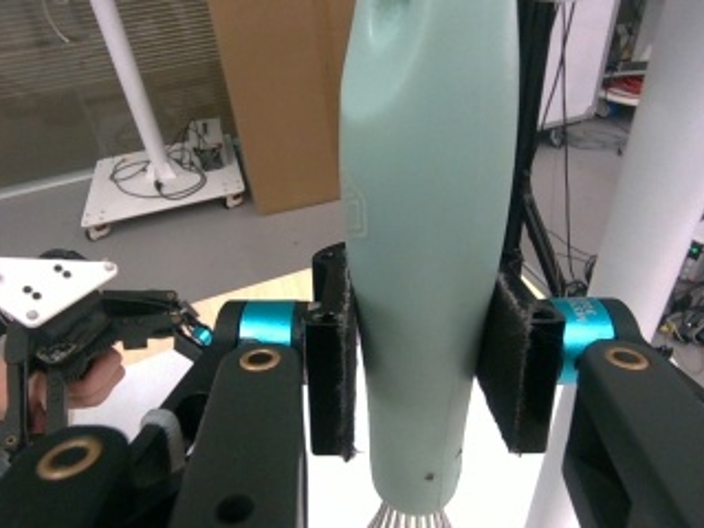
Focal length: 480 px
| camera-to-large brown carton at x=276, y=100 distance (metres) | 1.76 |
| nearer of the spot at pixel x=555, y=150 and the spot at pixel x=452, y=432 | spot at pixel x=452, y=432 |
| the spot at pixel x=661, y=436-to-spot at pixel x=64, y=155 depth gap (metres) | 2.29 |
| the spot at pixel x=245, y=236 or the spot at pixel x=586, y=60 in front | spot at pixel x=245, y=236 |
